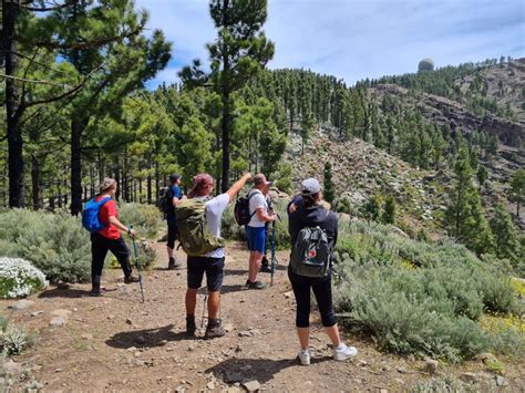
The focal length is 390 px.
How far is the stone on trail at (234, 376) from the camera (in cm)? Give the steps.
Opposite edges: (224, 377), (243, 377)
Physical span ≈ 18.8 cm
Apparent span = 243 − 224 = 19 px
Depth = focal length × physical span ÷ apparent span = 390 × 18.8 ÷ 19 = 385.9 cm
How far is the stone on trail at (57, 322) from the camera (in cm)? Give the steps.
Opposite edges: (49, 321), (66, 321)
Physical span ≈ 22.1 cm
Apparent span = 66 − 49 = 17 px
Depth = focal length × physical span ÷ apparent span = 390 × 22.1 ÷ 17 = 507.0 cm
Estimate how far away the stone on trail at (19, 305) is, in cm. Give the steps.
Opposite edges: (8, 306), (34, 303)
Physical span ≈ 37.7 cm
Apparent span = √((34 − 8)² + (306 − 303)²) = 26 px
Depth = focal length × physical span ÷ apparent span = 390 × 37.7 ÷ 26 = 565.5 cm
